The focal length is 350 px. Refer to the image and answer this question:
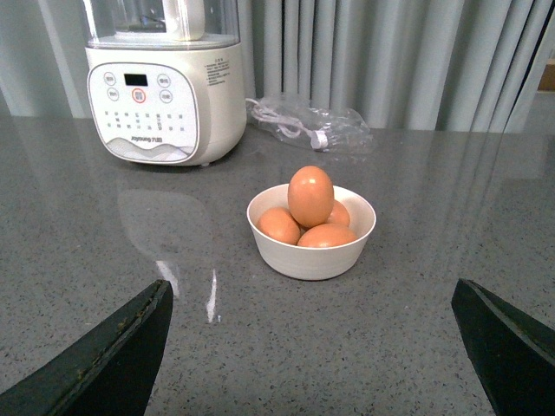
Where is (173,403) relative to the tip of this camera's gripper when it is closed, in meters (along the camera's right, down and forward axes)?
(-0.073, 0.096, 0.112)

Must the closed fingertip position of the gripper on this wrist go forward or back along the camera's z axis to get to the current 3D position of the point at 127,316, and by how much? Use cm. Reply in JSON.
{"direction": "back", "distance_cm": 2.1}

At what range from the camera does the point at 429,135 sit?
2.214 ft

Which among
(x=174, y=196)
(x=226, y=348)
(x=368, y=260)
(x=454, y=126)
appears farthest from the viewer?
(x=454, y=126)

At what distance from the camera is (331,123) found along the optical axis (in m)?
0.58

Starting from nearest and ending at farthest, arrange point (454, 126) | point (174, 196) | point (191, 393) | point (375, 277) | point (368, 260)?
point (191, 393)
point (375, 277)
point (368, 260)
point (174, 196)
point (454, 126)

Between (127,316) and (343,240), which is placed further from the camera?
(343,240)

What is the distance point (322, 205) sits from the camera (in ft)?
1.00

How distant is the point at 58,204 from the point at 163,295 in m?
0.41

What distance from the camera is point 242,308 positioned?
280mm

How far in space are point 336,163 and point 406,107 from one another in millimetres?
276

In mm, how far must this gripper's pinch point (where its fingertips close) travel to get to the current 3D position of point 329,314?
188

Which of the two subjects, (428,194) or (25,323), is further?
(428,194)

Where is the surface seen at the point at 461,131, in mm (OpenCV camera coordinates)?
(373, -165, 698)

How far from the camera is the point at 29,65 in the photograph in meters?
0.72

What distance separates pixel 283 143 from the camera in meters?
0.62

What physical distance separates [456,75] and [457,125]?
0.10 meters

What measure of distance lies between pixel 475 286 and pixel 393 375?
162 mm

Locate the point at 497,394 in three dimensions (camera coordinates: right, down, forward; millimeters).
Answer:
(54, 45, 84)

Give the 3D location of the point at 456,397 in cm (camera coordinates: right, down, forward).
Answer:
(11.2, 11.7, 21.6)

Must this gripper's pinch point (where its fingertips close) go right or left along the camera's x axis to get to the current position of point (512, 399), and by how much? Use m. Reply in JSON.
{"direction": "right", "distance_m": 0.046}

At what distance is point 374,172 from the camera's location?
518 mm

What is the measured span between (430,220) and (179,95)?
341 millimetres

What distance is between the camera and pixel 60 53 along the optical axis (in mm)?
682

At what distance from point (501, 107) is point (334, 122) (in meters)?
0.36

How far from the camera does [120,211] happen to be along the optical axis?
41.0 centimetres

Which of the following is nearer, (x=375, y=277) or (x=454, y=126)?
(x=375, y=277)
